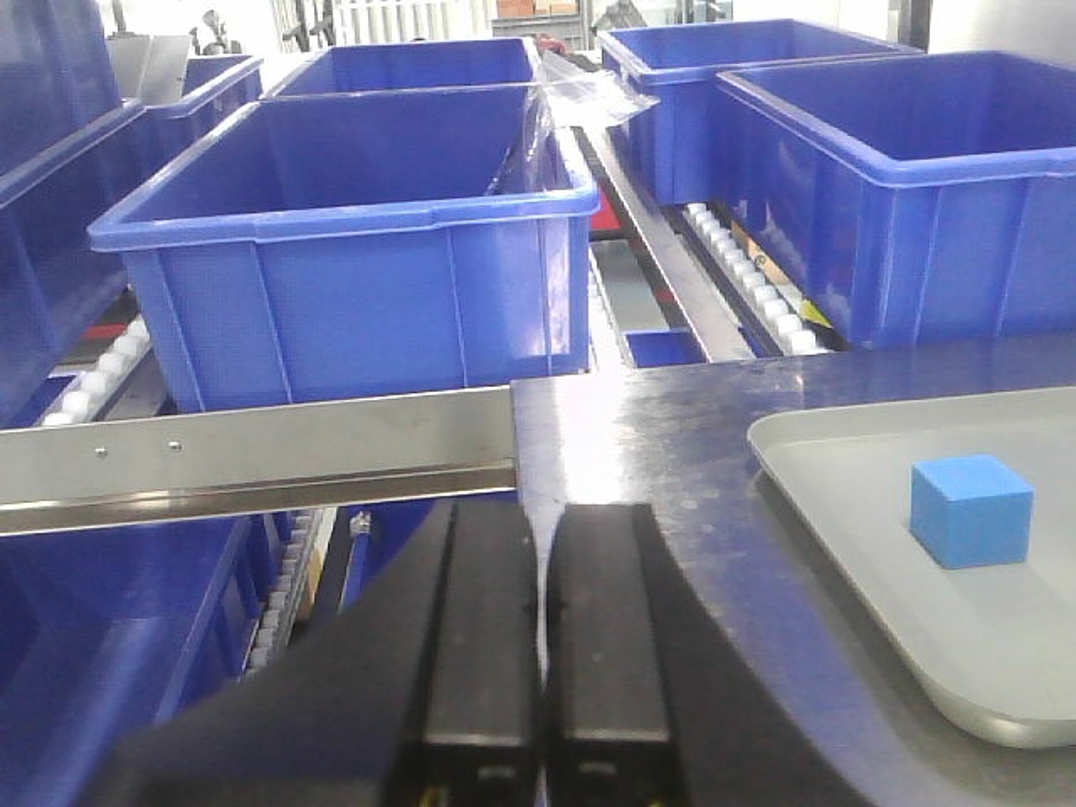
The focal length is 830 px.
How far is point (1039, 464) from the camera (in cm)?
43.7
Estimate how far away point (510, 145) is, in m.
1.009
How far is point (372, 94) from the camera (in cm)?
98.5
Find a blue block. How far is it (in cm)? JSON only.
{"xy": [970, 510], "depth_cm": 34.7}
